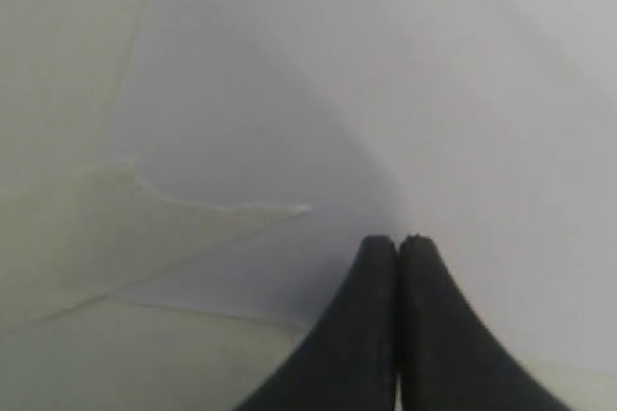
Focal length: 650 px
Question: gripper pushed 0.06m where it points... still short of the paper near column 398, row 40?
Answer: no

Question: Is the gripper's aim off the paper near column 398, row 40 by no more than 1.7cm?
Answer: no

